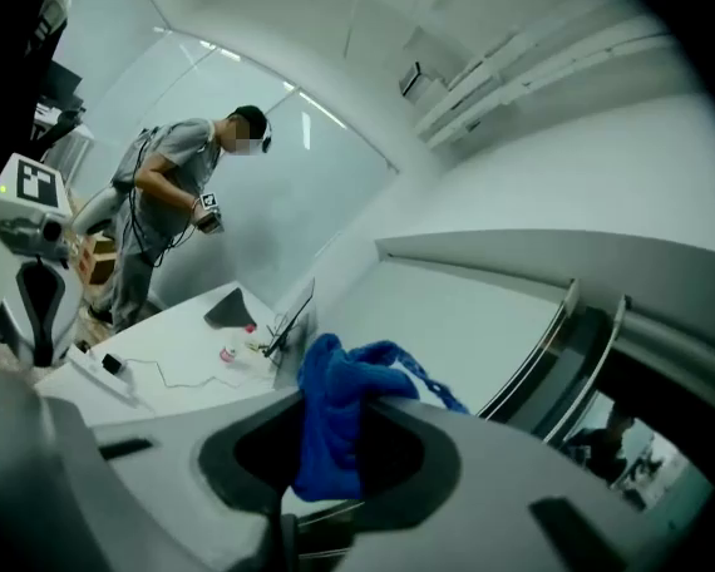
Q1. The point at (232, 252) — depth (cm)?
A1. Roughly 130.3 centimetres from the viewpoint.

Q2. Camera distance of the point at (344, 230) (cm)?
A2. 149.2 centimetres or so.

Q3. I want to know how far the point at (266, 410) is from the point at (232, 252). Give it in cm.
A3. About 158.9 centimetres apart.

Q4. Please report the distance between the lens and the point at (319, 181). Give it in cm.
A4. 138.2 centimetres from the camera.

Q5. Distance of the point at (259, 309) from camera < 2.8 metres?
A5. Yes.

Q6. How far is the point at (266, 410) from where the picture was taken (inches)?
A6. Somewhere near 2.6 inches.

